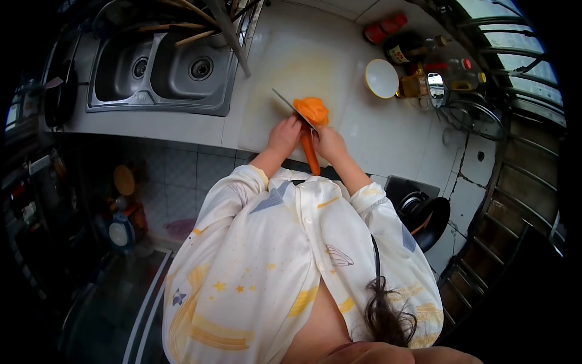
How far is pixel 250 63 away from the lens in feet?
1.548

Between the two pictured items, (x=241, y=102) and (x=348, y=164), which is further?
(x=241, y=102)

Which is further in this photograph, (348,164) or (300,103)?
(300,103)

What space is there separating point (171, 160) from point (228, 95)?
1015mm

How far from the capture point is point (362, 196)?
0.385 meters

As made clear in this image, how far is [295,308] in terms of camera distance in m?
0.168

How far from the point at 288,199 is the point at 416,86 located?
55.0 cm

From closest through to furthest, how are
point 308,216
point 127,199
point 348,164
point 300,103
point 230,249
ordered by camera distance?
1. point 230,249
2. point 308,216
3. point 348,164
4. point 300,103
5. point 127,199

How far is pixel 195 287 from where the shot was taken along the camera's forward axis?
162mm

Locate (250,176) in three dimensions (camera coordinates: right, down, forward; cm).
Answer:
(-7.0, -0.7, 35.2)

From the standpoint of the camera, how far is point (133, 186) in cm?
92.9

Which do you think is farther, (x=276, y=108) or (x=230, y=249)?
(x=276, y=108)

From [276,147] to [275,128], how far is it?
5.7 centimetres

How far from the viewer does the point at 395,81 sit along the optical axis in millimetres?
469

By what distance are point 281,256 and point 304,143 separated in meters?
0.374

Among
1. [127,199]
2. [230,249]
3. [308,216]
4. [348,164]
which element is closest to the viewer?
[230,249]

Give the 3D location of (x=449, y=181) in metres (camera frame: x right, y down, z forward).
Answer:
(0.848, 0.004, 0.700)

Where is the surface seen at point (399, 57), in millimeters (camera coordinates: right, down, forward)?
(373, -409, 437)

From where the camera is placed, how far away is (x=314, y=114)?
507 mm

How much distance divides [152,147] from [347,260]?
4.896 feet

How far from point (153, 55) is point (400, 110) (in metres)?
0.918

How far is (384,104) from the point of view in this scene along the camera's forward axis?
1.818 ft

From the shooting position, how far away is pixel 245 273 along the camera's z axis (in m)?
0.193
